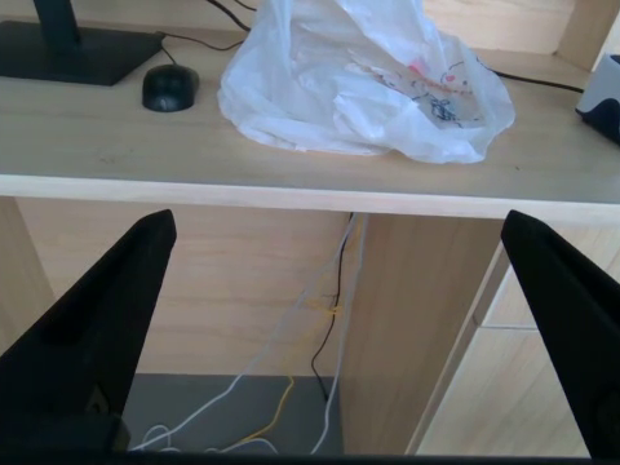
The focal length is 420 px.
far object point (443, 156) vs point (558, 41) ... point (558, 41)
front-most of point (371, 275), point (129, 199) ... point (129, 199)
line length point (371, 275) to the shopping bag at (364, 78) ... 55.3 centimeters
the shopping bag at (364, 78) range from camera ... 31.2 centimeters
